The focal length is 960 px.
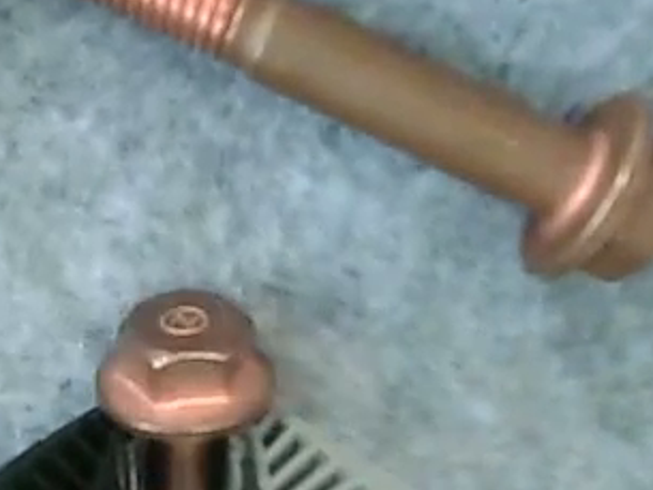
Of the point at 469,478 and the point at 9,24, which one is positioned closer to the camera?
the point at 9,24

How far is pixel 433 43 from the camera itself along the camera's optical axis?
0.355 ft

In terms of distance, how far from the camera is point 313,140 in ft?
0.366

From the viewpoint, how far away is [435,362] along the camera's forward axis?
0.123 meters

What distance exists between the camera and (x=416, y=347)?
0.122 metres

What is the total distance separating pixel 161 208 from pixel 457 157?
35 millimetres

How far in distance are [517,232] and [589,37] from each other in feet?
0.075

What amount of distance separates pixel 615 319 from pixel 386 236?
3.0 centimetres

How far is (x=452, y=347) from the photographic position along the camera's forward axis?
4.81 inches

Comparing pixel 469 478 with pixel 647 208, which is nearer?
pixel 647 208

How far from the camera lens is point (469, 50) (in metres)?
0.109

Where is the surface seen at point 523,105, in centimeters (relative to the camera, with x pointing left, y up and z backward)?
(-2.0, 1.4, -10.4)

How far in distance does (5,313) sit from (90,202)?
1.9cm

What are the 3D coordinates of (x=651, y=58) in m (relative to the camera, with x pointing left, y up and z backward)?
(-0.035, 0.020, -0.110)

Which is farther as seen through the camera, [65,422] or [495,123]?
[65,422]

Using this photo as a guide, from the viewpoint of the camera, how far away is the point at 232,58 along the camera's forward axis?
3.95 inches

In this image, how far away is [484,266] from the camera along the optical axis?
11.8 centimetres

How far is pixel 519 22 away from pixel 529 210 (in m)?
0.020

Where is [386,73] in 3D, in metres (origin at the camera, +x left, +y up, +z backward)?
(-0.006, 0.017, -0.101)

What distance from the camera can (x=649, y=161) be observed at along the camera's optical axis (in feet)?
0.336
